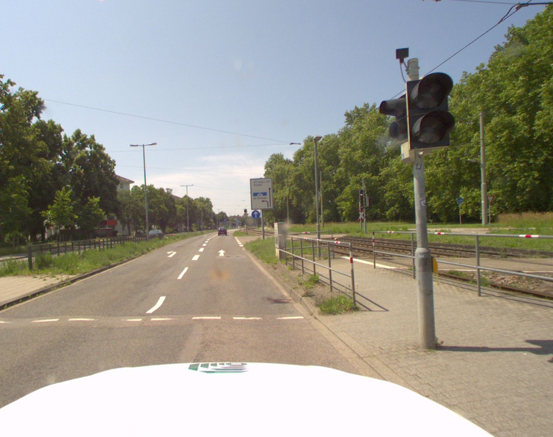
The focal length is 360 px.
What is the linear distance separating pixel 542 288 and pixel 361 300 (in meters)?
3.93

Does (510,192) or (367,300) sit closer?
(367,300)

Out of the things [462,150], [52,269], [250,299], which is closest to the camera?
[250,299]

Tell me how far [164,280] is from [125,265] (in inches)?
186

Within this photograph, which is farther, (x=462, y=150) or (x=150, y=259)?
(x=462, y=150)

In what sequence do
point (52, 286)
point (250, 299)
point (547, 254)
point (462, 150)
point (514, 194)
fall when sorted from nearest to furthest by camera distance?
point (250, 299) → point (52, 286) → point (547, 254) → point (514, 194) → point (462, 150)

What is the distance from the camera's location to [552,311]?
530 cm

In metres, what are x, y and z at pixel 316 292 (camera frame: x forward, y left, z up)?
(7.51, -0.73, -1.49)

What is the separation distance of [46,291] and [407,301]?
7924 millimetres

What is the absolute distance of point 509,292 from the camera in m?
6.76

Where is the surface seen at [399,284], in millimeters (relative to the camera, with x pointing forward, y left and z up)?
(7915, -2412, -1343)

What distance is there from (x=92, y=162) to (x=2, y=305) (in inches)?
2186

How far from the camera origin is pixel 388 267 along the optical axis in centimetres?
1027

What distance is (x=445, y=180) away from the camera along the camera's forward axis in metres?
50.6

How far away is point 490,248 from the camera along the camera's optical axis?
52.7ft

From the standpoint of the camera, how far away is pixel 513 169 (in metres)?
40.8

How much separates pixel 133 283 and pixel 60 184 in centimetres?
3818

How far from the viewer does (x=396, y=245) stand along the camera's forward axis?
21268 millimetres

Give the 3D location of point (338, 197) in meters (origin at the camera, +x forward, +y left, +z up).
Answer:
(79.07, -12.10, 4.30)

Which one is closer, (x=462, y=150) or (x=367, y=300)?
(x=367, y=300)

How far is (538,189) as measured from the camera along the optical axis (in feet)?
134

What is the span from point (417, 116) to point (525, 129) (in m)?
42.6

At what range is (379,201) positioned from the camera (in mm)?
75593
